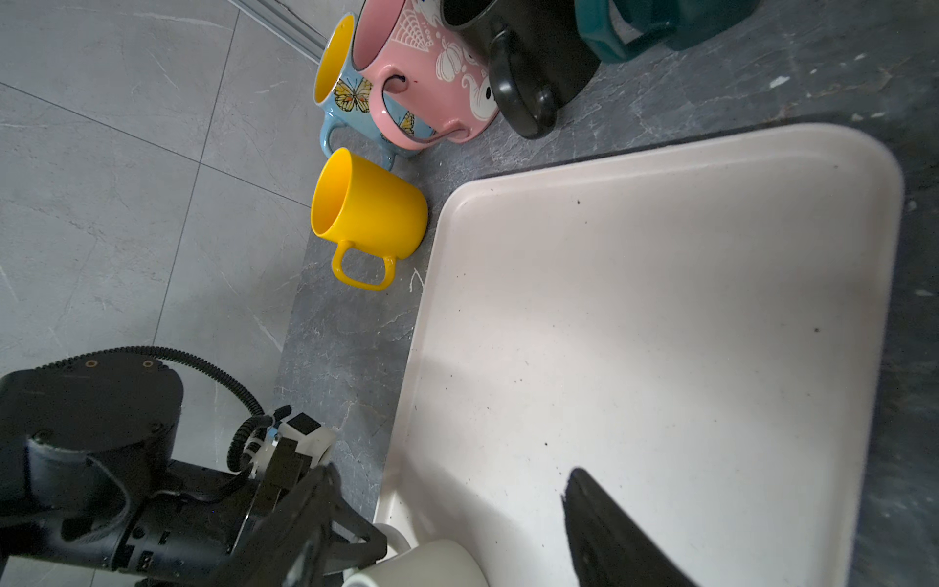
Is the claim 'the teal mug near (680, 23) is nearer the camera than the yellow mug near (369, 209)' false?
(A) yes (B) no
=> (B)
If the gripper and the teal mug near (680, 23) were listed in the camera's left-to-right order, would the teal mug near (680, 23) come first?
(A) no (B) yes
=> (A)
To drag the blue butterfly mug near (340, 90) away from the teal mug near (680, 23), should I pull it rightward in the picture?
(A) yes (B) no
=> (B)
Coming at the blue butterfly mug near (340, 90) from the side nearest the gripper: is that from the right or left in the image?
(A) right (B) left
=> (A)
